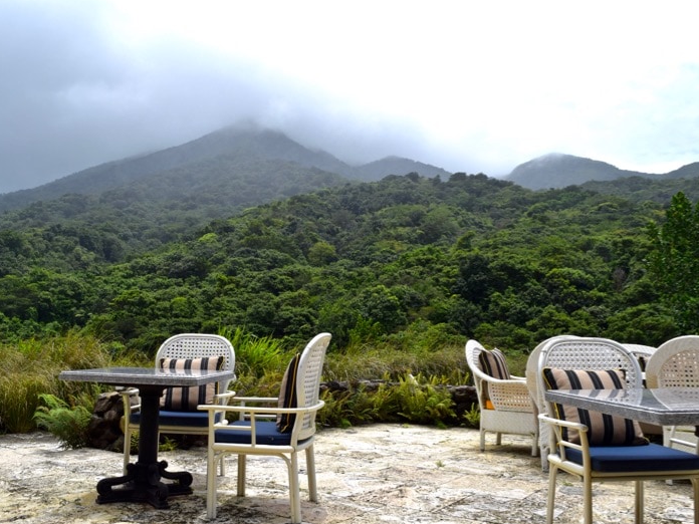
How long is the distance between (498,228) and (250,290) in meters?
16.6

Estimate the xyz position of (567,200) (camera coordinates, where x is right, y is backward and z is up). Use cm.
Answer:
(1327, -4170, 376)

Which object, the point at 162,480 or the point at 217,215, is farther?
the point at 217,215

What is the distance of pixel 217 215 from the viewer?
55.7 m

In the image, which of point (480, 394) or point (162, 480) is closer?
point (162, 480)

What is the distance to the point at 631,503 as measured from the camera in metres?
4.00

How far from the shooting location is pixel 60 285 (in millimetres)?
29286

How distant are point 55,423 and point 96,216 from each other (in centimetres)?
5099

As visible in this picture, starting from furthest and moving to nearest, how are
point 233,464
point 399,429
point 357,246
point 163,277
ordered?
point 357,246 → point 163,277 → point 399,429 → point 233,464

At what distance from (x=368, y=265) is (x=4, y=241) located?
1975 cm

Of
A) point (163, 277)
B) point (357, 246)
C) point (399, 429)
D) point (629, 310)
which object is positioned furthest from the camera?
point (357, 246)

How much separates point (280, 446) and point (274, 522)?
1.22 ft

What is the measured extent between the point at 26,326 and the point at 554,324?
19590 mm

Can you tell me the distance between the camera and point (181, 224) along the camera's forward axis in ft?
166

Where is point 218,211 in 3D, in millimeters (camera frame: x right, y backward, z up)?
(-11527, -59485, 4460)

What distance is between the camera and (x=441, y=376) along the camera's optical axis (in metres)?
8.61

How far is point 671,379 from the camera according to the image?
3.78 metres

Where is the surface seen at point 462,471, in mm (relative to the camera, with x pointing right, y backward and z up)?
(807, -4886, -1496)

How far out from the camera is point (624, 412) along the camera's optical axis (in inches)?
98.2

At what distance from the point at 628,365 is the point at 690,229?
34.3 feet

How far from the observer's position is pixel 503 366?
19.0ft

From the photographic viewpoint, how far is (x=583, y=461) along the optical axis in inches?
118

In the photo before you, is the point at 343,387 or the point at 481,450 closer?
the point at 481,450
